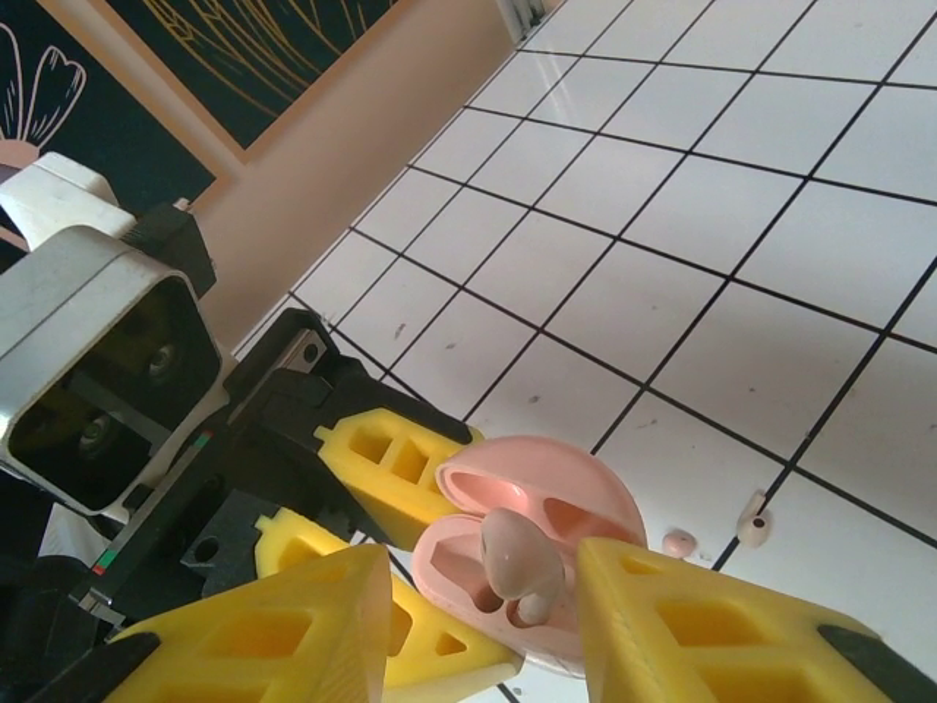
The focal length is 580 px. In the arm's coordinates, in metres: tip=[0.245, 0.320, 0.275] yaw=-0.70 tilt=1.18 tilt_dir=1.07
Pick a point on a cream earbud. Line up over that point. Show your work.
Cream earbud: pixel (521, 560)
Where the gripper would land: (519, 598)
Gap right in the picture ≈ 0.003 m
Gap up in the picture ≈ 0.006 m
Picture right, in the arm's axes = (cos(yaw), sin(yaw)) = (cos(-0.70), sin(-0.70)) = (0.765, -0.644)
Picture up, in the arm's axes = (-sin(yaw), cos(yaw)) = (0.644, 0.765)
Move = gap right · picture right + gap up · picture up = 0.003 · (0.765, -0.644) + 0.006 · (0.644, 0.765) = (0.006, 0.003) m
Goal = tip + move = (0.245, 0.320) + (0.006, 0.003) = (0.251, 0.323) m
Length of the move = √(0.006² + 0.003²) = 0.007 m
Lined up before moving (within 0.02 m)? 0.007 < 0.02, so yes
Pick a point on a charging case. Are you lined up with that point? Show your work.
Charging case: pixel (545, 479)
Where the gripper would land: (519, 598)
Gap right in the picture ≈ 0.008 m
Gap up in the picture ≈ 0.022 m
Picture right, in the arm's axes = (cos(yaw), sin(yaw)) = (cos(-0.70), sin(-0.70)) = (0.765, -0.644)
Picture up, in the arm's axes = (-sin(yaw), cos(yaw)) = (0.644, 0.765)
Move = gap right · picture right + gap up · picture up = 0.008 · (0.765, -0.644) + 0.022 · (0.644, 0.765) = (0.020, 0.012) m
Goal = tip + move = (0.245, 0.320) + (0.020, 0.012) = (0.265, 0.332) m
Length of the move = √(0.020² + 0.012²) = 0.023 m
Lined up (within 0.02 m)? 0.023 ≥ 0.02, so no
